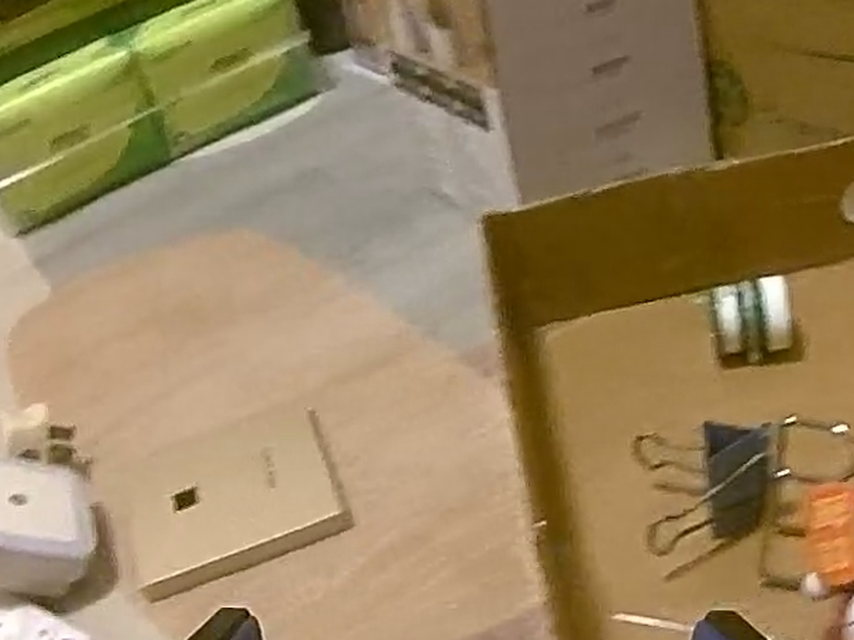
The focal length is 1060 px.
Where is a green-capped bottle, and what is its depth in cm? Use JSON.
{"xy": [756, 322], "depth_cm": 42.6}
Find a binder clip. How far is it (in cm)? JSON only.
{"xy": [727, 477], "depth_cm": 35.5}
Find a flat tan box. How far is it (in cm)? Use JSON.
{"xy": [234, 505], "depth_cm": 42.4}
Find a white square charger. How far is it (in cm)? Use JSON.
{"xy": [16, 526], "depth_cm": 39.0}
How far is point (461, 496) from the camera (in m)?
0.415
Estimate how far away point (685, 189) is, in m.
0.458
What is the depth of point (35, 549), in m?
0.388
